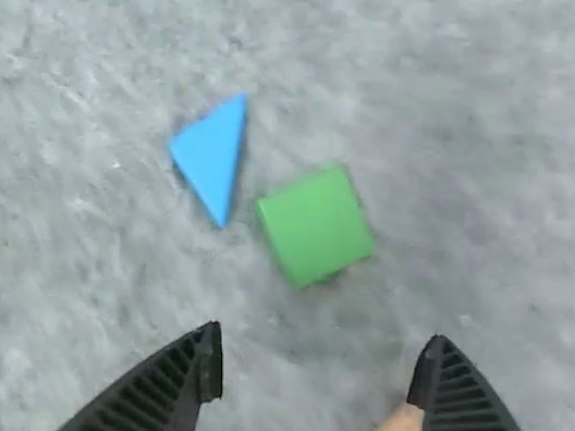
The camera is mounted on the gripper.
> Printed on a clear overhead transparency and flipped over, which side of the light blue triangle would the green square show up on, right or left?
left
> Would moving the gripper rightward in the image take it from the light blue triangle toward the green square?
yes
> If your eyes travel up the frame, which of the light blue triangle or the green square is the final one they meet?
the light blue triangle
